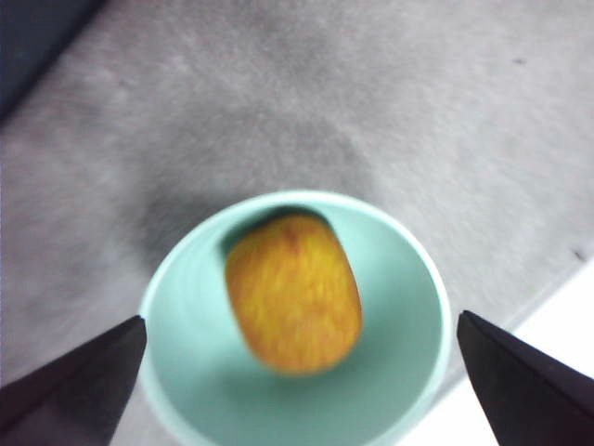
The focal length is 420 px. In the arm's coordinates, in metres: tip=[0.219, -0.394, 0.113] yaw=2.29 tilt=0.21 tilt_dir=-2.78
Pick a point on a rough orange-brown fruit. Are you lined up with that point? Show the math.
Rough orange-brown fruit: pixel (294, 293)
Where the gripper would land: (298, 279)
Gap right in the picture ≈ -0.001 m
Gap up in the picture ≈ -0.006 m
Picture right, in the arm's axes = (cos(yaw), sin(yaw)) = (cos(2.29), sin(2.29)) = (-0.659, 0.752)
Picture up, in the arm's axes = (-sin(yaw), cos(yaw)) = (-0.752, -0.659)
Move = gap right × picture right + gap up × picture up = -0.001 × (-0.659, 0.752) + (-0.006) × (-0.752, -0.659) = (0.005, 0.003) m
Goal = tip + move = (0.219, -0.394) + (0.005, 0.003) = (0.224, -0.391) m
Distance to move = √(0.005² + 0.003²) = 0.006 m
Lined up (within 0.02 m)? 0.006 < 0.02, so yes
